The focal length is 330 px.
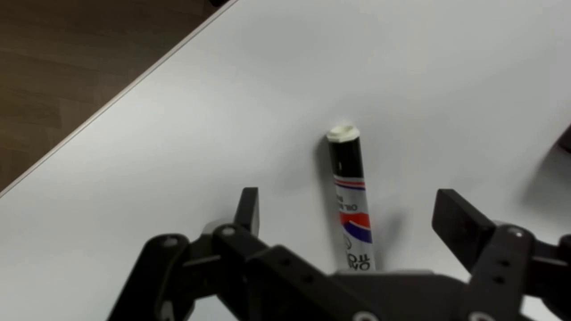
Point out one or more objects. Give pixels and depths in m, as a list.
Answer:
- marker (350, 199): 0.173 m

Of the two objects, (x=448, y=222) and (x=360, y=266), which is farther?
(x=360, y=266)

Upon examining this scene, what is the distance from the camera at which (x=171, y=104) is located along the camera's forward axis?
6.70 inches

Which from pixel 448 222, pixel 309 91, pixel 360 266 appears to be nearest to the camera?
pixel 448 222

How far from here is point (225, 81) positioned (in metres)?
0.166

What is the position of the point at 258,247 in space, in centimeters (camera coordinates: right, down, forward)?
(-1.0, 2.8, 10.7)

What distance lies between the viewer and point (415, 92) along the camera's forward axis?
0.543 feet

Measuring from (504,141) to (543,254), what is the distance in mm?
79

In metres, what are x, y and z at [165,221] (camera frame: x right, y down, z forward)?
(-0.073, 0.035, 0.195)

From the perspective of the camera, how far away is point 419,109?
0.168 m

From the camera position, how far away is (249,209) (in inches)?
5.27

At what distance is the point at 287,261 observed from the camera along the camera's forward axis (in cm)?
9.2

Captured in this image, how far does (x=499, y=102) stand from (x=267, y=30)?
0.122 m

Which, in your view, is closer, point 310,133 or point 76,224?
point 310,133

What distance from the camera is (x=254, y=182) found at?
18.5 centimetres

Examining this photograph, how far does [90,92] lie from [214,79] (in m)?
0.877

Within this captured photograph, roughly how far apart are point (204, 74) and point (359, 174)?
93 mm

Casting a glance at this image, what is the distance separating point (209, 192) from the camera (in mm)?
187
